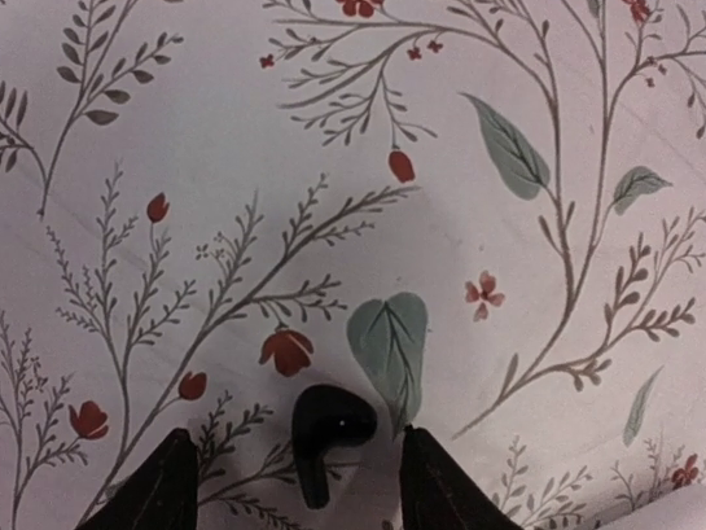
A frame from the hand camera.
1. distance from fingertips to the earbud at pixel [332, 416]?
Around 1.2 centimetres
